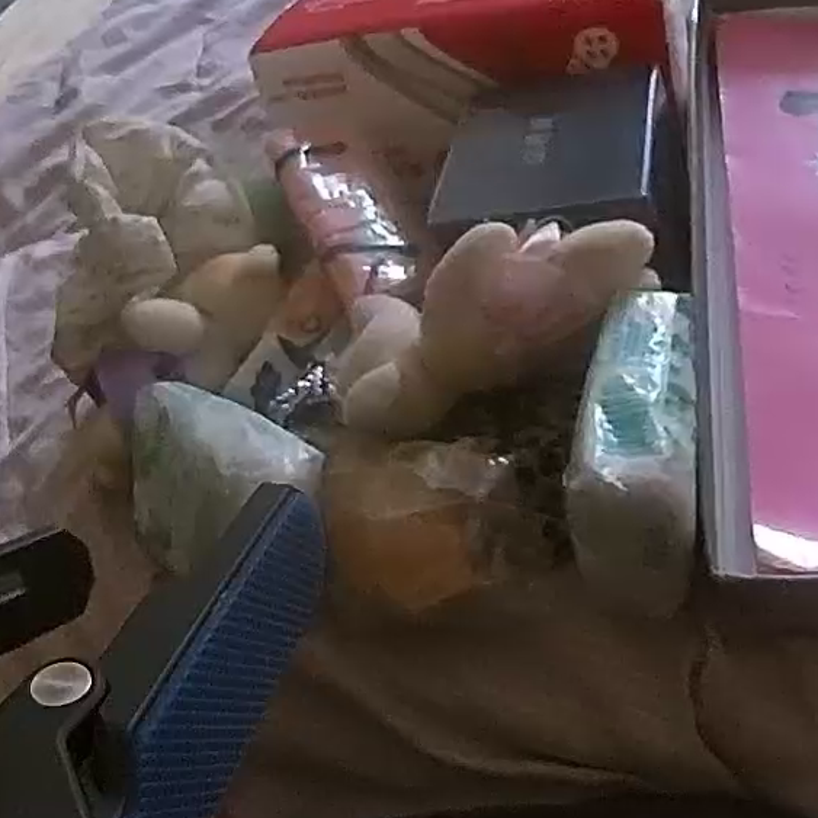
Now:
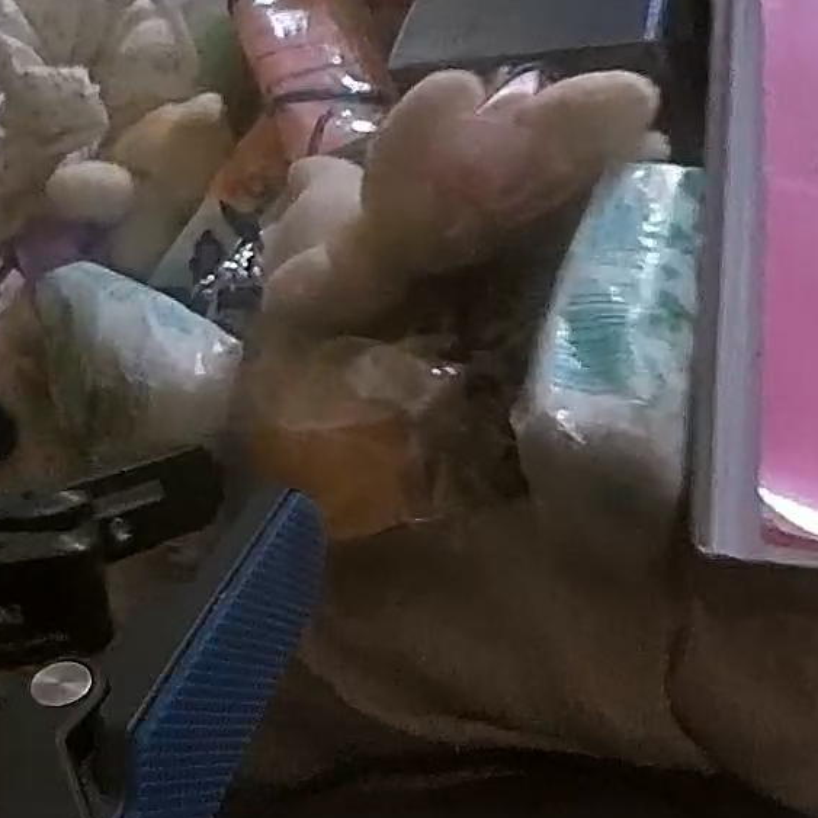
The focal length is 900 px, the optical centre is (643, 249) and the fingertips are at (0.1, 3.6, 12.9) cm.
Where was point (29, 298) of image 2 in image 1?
[115, 414]
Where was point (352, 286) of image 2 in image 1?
[417, 398]
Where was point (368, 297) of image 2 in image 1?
[430, 407]
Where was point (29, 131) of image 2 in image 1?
[110, 270]
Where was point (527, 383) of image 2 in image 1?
[574, 454]
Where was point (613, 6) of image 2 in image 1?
[612, 170]
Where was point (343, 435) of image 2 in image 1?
[417, 520]
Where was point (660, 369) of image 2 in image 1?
[675, 437]
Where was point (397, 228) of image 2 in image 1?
[453, 350]
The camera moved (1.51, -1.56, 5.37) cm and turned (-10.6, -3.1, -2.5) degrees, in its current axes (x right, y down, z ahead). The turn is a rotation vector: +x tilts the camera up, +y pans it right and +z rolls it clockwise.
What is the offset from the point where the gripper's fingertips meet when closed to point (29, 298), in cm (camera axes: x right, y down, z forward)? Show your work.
In image 1: (115, 414)
Lens distortion: too large to triangulate
Estimated depth ≈ 21.7 cm
Right of the camera ≈ -17.8 cm
Down from the camera ≈ 1.4 cm
Offset = (right, down, depth) - fingertips = (-17.8, 1.4, 21.7) - (0.1, 3.6, 12.9) = (-17.9, -2.2, 8.8) cm
Would the fingertips close on that exact spot? no
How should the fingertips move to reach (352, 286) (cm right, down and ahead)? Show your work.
In image 1: (417, 398)
Lens distortion: small
Corrected for the turn = (417, 398) rotated by (10.6, 3.1, 2.5) degrees = (468, 221)
Parallax in x = 468 - 352 = 116 px
Pixels from centre = 468 - 643 = -175 px
Depth = (focal length × move right - pixels from centre × move ahead) / parallax = (900 × 1.51 - (-175) × 5.37) / 116 = (1359 - (-939.75)) / 116 = 2298.75 / 116 = 19.8 cm
Right of the camera ≈ -6.7 cm
Down from the camera ≈ 0.8 cm
Offset = (right, down, depth) - fingertips = (-6.7, 0.8, 19.8) - (0.1, 3.6, 12.9) = (-6.8, -2.8, 6.9) cm
Would the fingertips close on that exact spot? no
